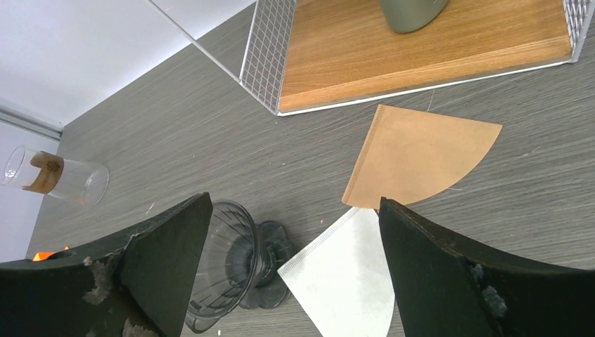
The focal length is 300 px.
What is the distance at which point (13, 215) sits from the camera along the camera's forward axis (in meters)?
0.73

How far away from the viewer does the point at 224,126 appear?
0.46m

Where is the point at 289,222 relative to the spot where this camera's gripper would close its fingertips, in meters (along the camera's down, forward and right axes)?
(0.043, 0.192, -0.008)

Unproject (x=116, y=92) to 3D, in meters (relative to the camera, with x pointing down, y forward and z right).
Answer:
(-0.184, 0.720, -0.438)

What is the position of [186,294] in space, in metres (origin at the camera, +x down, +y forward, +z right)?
(0.051, 0.122, -0.045)

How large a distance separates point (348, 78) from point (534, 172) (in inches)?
7.97

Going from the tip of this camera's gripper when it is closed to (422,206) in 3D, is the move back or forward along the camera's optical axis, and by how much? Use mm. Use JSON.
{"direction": "forward", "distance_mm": 124}

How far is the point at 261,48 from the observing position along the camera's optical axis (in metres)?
0.38

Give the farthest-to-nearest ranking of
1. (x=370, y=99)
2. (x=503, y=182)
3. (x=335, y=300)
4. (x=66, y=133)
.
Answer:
(x=66, y=133) > (x=370, y=99) > (x=335, y=300) > (x=503, y=182)

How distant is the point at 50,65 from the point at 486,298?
85.8 centimetres

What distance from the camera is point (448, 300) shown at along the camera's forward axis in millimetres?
82

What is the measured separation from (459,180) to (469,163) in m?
0.02

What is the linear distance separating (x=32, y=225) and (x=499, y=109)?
3.069ft

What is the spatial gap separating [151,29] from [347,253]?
0.57m

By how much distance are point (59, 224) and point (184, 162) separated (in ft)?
1.25

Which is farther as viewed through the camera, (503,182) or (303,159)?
(303,159)

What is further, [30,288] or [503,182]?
[503,182]

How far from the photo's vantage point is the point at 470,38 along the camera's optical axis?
29.0 cm

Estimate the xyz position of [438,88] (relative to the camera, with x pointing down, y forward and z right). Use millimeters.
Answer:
(-81, 302, 139)

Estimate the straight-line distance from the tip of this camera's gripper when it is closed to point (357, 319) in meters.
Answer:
0.17

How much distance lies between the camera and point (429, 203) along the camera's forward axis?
0.27 meters

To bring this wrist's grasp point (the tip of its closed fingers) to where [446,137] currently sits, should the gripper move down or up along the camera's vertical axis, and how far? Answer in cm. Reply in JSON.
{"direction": "up", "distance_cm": 4.6}

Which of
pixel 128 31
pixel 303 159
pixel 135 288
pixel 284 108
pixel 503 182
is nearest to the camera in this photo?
pixel 135 288

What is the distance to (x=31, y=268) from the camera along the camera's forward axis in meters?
0.05

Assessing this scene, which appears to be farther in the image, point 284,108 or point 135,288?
point 284,108

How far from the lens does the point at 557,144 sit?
23.7cm

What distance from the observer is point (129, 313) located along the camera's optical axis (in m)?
0.08
